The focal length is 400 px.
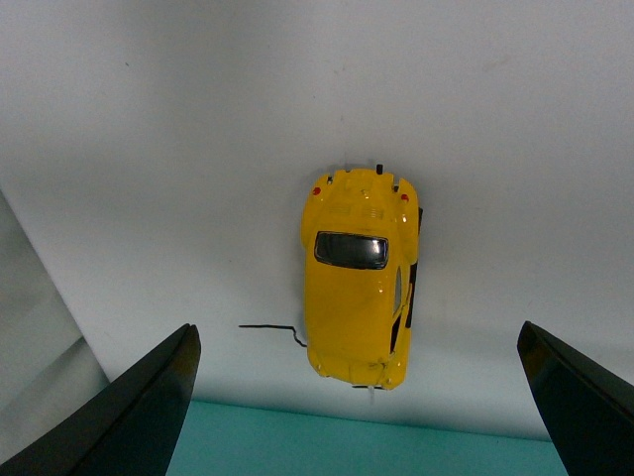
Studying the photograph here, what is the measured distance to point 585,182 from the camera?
14.2 cm

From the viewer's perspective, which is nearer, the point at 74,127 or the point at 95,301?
the point at 74,127

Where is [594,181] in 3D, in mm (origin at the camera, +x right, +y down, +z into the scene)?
(100, -22, 141)

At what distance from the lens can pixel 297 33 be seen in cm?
14.0

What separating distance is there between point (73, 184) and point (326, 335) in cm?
15.1

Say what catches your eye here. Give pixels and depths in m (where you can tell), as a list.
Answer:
- yellow beetle toy (359, 277): 0.139 m
- thin dark thread (271, 326)

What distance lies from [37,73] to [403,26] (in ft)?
0.521

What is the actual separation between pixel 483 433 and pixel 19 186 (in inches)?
11.24

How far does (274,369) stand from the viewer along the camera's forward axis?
0.232 metres

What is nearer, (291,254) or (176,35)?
(176,35)

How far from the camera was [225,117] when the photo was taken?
0.533ft

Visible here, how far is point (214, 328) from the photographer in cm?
22.8

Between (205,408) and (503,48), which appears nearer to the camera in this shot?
(503,48)

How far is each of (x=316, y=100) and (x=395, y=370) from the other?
118 millimetres

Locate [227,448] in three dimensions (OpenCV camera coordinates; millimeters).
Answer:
(-52, 120, 231)

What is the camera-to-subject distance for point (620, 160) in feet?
0.445

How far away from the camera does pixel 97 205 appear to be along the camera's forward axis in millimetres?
203

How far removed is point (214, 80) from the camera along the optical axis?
0.156 metres
